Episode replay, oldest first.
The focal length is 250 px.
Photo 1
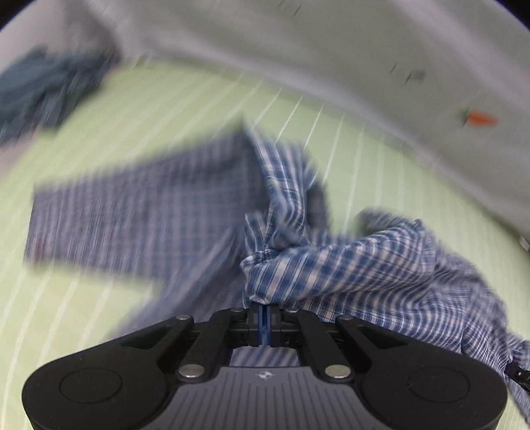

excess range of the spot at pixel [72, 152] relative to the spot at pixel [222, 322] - 0.122 m
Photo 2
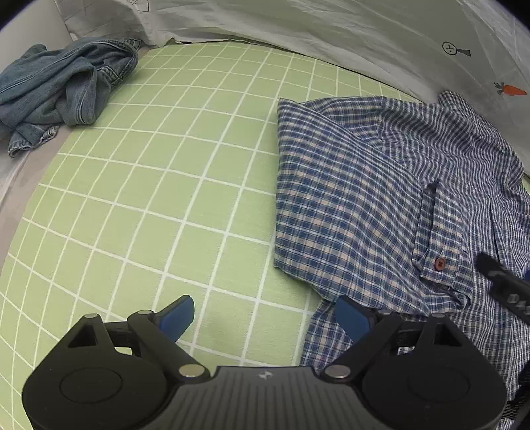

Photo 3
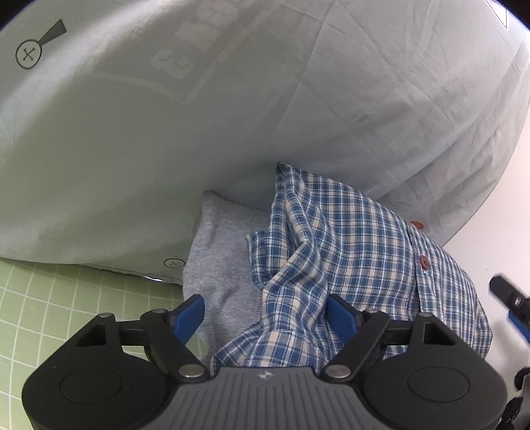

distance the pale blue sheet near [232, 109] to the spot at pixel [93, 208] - 0.149 m
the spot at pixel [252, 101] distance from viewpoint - 0.140 m
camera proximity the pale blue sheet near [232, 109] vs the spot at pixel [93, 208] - the pale blue sheet near [232, 109]
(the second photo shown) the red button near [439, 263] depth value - 0.196 m
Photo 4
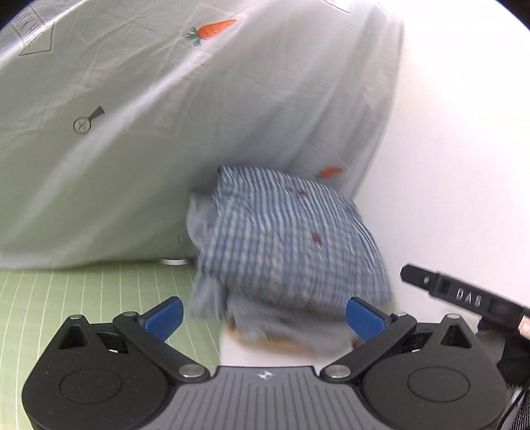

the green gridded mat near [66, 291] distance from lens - 0.317 m
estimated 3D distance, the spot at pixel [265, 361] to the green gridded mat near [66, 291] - 0.357 m
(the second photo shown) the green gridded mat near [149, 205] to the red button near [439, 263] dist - 0.275 m
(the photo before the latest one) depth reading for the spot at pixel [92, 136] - 0.129 m
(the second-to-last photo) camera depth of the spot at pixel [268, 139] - 0.164 m
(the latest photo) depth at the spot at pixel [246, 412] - 0.044 m
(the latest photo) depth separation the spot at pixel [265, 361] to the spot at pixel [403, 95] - 0.061 m
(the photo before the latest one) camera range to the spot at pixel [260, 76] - 0.126 m
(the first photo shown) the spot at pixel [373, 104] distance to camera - 0.310 m
